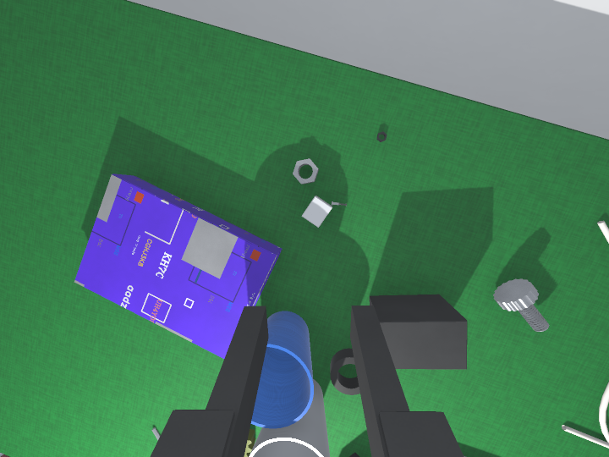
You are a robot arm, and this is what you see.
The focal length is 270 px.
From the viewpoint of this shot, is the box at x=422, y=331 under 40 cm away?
yes
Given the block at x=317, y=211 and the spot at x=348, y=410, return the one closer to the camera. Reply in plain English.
I'd say the block at x=317, y=211.
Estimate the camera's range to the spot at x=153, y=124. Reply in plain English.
33.1 cm, roughly.
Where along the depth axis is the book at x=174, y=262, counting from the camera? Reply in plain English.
31.3 cm or so.
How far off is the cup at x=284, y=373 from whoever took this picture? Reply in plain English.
The depth is 31.7 cm.
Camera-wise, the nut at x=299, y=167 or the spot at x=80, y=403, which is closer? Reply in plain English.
That would be the nut at x=299, y=167.
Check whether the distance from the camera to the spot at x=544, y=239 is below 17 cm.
no
